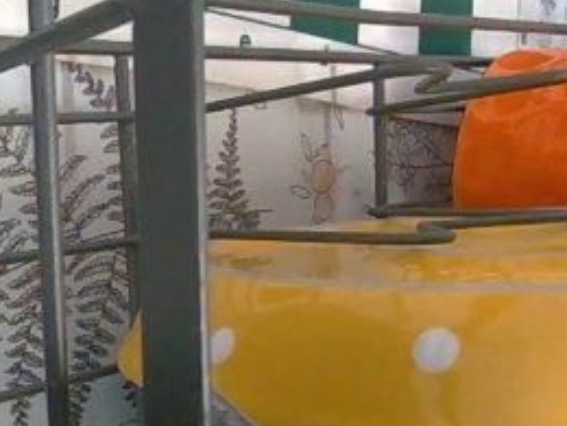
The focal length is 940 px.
* **the spot at (400, 359) depth from viewpoint:** 14.4 centimetres
* **the spot at (234, 199) camera depth:** 28.5 centimetres
* **depth at the spot at (402, 330):** 14.5 centimetres
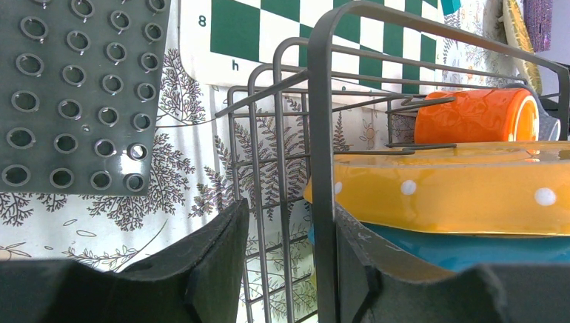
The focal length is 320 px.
* **the spot at (240, 12) depth from viewpoint:** 21.3 centimetres
* **the spot at (299, 310) camera depth:** 26.0 centimetres
* **depth at the spot at (436, 208):** 13.0 centimetres
